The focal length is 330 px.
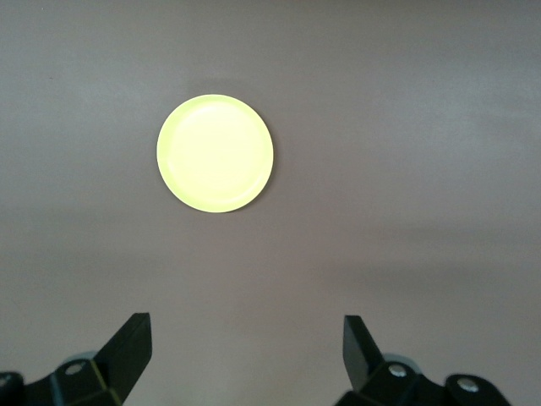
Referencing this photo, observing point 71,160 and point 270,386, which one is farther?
point 270,386

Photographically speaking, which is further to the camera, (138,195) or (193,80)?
(138,195)

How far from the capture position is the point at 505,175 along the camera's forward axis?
53.0 centimetres

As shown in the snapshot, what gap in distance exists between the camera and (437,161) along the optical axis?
528 mm

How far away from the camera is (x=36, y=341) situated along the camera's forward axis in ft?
1.966

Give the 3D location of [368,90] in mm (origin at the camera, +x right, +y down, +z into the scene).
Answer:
(150, -179, 512)

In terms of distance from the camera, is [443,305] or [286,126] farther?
[443,305]

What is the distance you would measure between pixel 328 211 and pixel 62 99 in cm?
47.1

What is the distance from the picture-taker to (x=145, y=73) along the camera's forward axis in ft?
1.688

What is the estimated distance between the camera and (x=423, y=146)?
52.5 centimetres

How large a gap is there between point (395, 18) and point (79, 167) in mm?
557

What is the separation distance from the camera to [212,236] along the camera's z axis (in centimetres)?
55.8

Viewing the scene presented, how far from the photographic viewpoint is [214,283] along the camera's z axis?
0.572 meters

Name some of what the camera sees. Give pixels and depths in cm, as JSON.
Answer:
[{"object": "yellow plate", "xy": [215, 152], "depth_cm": 52.8}]

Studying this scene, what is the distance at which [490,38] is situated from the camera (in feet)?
1.624

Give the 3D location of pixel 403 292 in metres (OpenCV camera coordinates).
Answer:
(0.228, 0.153, 0.567)

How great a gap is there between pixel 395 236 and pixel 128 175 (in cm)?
45.8

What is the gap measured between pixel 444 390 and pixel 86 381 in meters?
0.110
